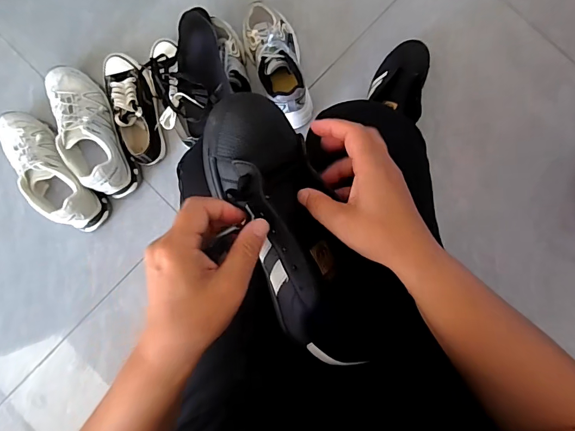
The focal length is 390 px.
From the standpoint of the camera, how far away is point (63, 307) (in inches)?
34.09

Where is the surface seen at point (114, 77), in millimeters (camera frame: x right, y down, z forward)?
(-374, -297, 859)

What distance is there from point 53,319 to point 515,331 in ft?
2.983

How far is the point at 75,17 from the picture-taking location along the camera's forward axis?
3.087 feet

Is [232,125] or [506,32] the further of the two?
[506,32]

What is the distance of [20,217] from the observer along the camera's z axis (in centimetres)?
91.8

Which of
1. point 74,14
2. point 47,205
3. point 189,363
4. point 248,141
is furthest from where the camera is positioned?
point 74,14

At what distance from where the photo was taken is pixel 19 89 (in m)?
0.935

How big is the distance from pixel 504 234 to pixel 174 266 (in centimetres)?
82.4

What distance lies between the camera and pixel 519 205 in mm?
865

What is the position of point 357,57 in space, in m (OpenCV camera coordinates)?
(0.154, -0.345, 0.862)

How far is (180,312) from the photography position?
0.846ft

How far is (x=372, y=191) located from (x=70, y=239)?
791 mm

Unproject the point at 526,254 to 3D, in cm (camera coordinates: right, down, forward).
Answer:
(53.0, 8.9, 84.3)

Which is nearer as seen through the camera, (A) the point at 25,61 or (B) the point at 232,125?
(B) the point at 232,125

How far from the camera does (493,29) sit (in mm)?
857

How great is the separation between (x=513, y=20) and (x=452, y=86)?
0.193 m

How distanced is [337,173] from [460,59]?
2.193ft

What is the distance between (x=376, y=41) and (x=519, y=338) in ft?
2.443

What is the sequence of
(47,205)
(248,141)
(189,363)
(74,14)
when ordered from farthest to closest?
(74,14) > (47,205) > (248,141) > (189,363)

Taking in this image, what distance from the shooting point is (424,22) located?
33.90 inches

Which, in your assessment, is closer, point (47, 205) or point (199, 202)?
point (199, 202)

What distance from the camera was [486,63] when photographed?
870 mm
